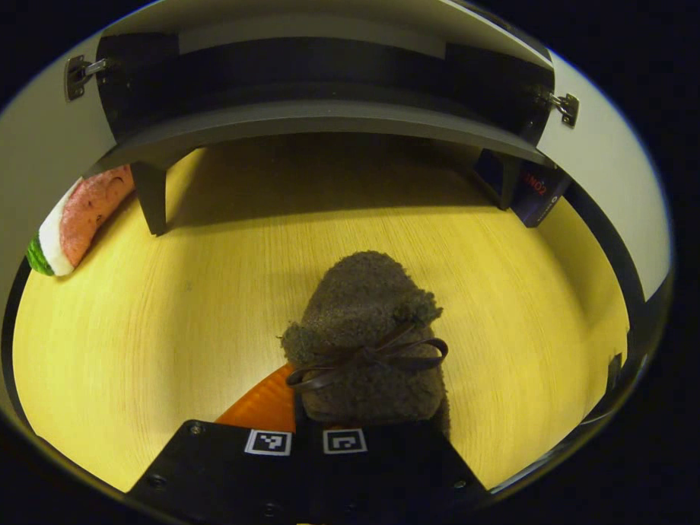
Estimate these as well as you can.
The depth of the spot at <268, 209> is 24cm.
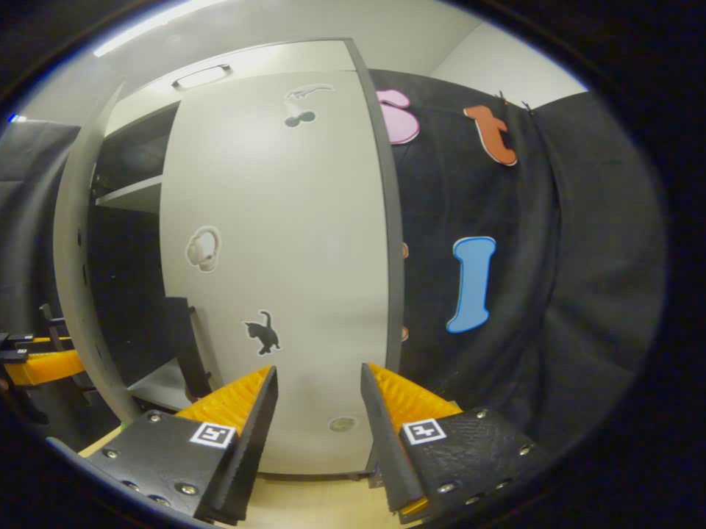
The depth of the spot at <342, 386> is 24cm.
